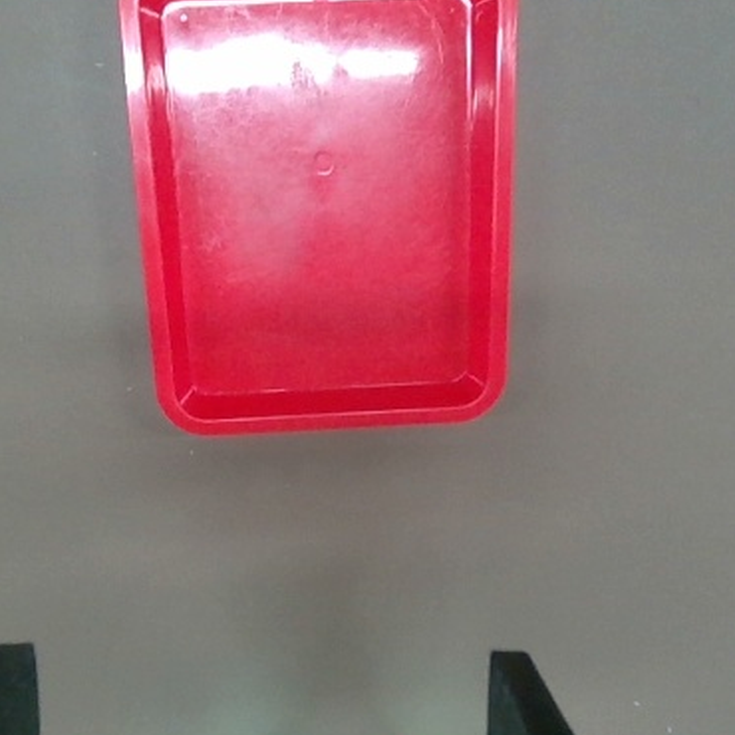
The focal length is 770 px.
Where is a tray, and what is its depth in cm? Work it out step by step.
Position in the image: (316, 183)
Opposite edges: (138, 193), (511, 184)
Size in pixels = √((511 − 138)² + (193 − 184)²) = 373 px
Real size ≈ 26.3 cm
Depth = focal length × real size ÷ size in pixels = 770 × 26.3 ÷ 373 = 54.3 cm
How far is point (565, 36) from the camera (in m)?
0.543
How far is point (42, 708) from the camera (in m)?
0.675
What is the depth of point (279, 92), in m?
0.544
